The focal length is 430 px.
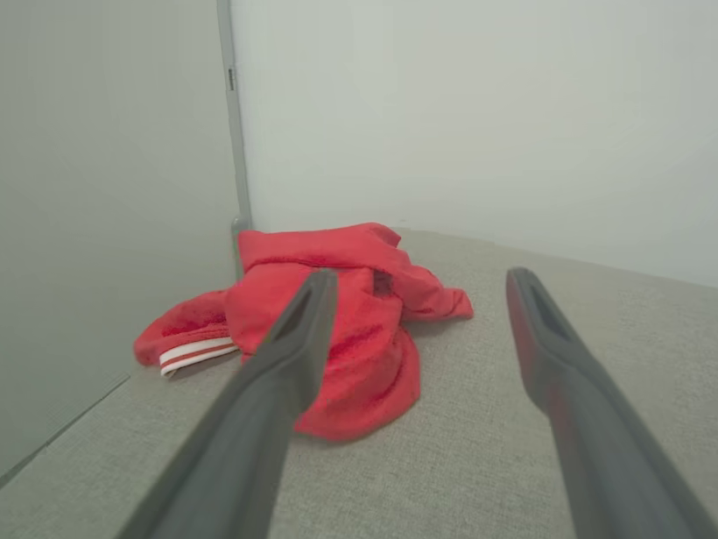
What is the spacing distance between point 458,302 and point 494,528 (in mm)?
183

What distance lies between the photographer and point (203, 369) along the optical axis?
1.146 feet

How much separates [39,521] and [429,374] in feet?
0.811

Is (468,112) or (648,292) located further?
(468,112)

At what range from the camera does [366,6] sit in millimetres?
650

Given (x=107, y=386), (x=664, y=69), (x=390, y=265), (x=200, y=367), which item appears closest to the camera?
(x=390, y=265)

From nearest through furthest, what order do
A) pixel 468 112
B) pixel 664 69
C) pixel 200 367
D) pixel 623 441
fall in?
1. pixel 623 441
2. pixel 200 367
3. pixel 664 69
4. pixel 468 112

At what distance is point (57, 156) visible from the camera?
585mm

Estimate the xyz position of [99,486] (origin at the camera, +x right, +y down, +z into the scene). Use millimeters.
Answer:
(-154, 130, 283)

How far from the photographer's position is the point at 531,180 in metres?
0.636

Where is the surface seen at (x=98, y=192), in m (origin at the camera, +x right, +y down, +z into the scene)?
(-0.354, -0.107, 0.645)

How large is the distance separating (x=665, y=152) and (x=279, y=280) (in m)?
0.557

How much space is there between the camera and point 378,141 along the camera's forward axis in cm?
73.3

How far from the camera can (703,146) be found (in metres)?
0.505

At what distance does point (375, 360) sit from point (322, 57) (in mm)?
613

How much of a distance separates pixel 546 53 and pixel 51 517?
0.686 metres

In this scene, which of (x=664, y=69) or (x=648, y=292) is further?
(x=664, y=69)

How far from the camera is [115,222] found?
680mm

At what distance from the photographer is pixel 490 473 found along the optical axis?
9.57 inches

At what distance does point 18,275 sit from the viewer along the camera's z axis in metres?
0.580

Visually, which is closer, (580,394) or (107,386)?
(580,394)

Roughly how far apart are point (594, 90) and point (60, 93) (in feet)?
2.259

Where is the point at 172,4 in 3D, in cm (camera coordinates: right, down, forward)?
(-27.7, -39.3, 66.4)
